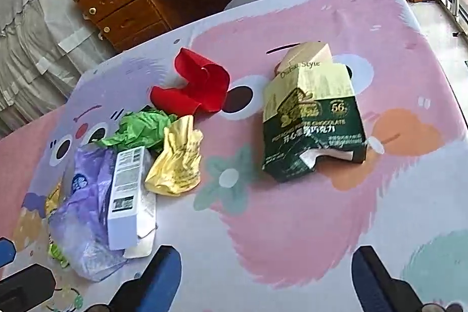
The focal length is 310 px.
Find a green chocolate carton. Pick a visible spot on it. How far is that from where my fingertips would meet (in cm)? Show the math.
Where the fingertips would meet: at (270, 253), depth ≈ 12.9 cm
Green chocolate carton: at (312, 124), depth ≈ 25.1 cm
Ahead = object depth − fingertip depth = 25.1 − 12.9 = 12.2 cm
Right of the fingertips ≈ 3.5 cm
Down from the fingertips ≈ -7.2 cm
Straight-line distance = √(ahead² + right² + down²) = √(12.2² + 3.5² + (-7.2)²) = 14.6 cm
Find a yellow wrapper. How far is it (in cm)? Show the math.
Position in the image: (176, 163)
Edges: (166, 196), (194, 124)
Size in the image = √((194 − 166)² + (196 − 124)²) = 77 px
Real size ≈ 7.7 cm
Depth = focal length × real size ÷ size in the image = 310 × 7.7 ÷ 77 = 31.0 cm
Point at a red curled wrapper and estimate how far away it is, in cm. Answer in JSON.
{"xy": [194, 86], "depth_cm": 36.3}
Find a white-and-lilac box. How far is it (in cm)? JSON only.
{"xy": [127, 197], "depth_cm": 28.8}
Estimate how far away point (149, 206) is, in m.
0.302
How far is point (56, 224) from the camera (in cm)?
25.2
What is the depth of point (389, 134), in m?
0.262
